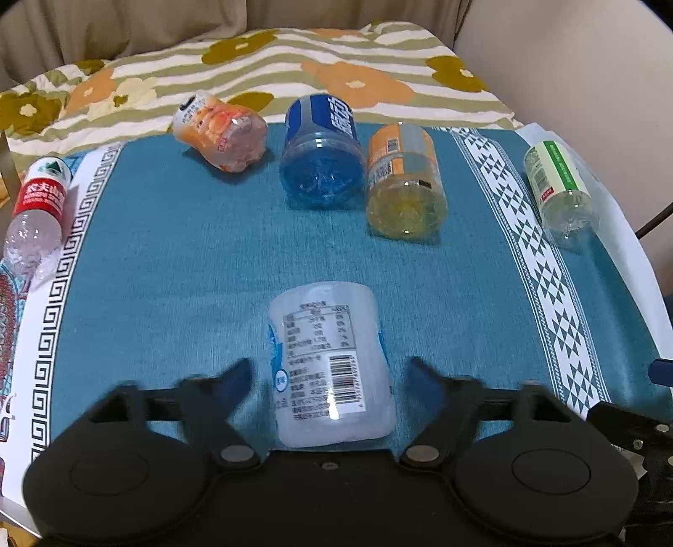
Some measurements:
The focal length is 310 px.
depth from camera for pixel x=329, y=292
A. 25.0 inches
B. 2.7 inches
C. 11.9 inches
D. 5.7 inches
D
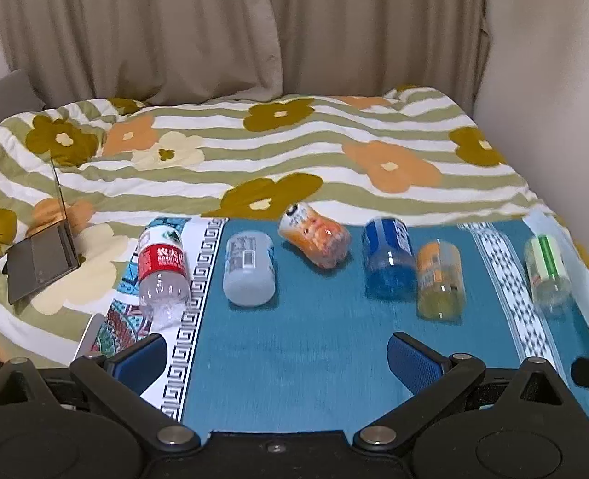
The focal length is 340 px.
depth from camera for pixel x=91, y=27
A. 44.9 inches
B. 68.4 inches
A
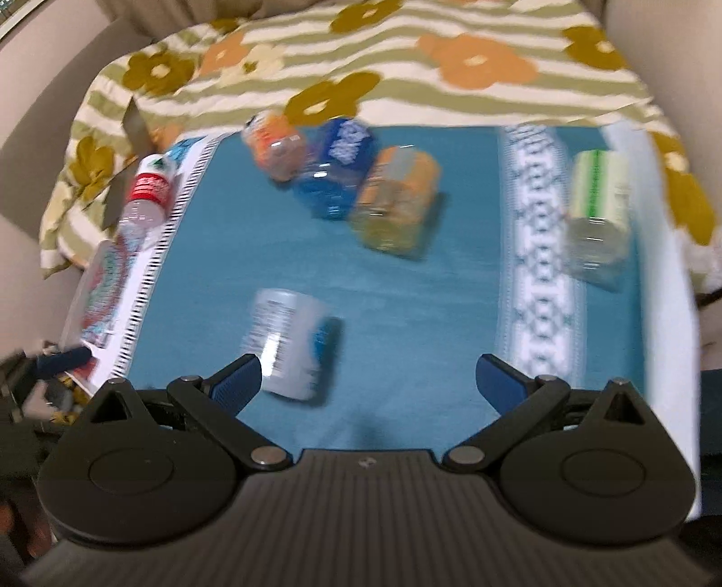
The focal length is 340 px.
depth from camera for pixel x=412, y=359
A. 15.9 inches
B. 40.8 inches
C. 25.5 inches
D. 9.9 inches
D
